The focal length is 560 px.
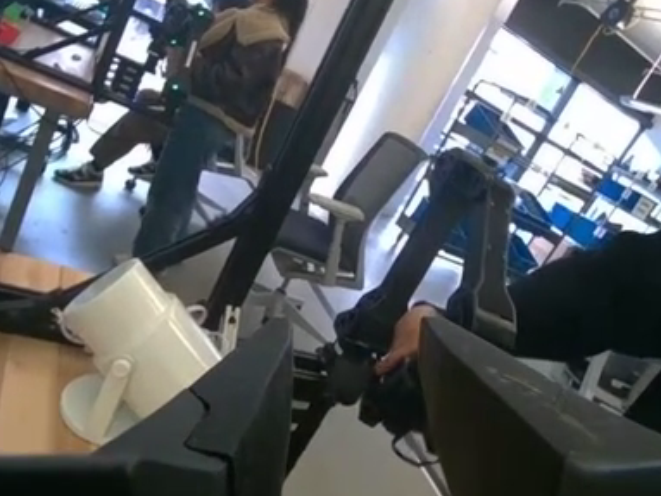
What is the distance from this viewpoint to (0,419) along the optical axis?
1.740 feet

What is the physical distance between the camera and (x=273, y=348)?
8.9cm

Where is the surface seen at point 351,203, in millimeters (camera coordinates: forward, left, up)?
(2492, -88, 199)

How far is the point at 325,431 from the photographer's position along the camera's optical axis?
2256 millimetres

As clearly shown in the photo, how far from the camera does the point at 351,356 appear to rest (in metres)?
0.863

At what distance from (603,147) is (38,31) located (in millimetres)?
4809

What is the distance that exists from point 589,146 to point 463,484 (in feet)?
18.629

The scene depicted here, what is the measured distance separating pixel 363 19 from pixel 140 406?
0.473 metres

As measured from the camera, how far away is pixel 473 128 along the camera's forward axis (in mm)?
4824

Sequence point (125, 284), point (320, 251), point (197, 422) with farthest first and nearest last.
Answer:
1. point (320, 251)
2. point (125, 284)
3. point (197, 422)

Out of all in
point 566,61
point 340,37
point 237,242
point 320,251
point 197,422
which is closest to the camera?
point 197,422

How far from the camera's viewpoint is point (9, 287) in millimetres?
671

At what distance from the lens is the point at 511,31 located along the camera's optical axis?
494.4cm

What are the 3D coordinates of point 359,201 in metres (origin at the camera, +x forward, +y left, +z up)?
(2.496, -0.127, 0.207)

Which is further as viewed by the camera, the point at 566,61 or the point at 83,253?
the point at 566,61

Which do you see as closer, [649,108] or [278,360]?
[278,360]

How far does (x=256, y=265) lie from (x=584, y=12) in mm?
5284

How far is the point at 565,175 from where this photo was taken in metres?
5.186

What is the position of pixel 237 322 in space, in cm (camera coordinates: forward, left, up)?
(72.5, 12.2, -9.6)

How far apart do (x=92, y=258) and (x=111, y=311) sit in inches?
81.61

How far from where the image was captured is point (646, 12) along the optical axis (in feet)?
15.850

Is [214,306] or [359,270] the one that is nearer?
[214,306]

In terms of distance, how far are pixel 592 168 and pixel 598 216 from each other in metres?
0.448
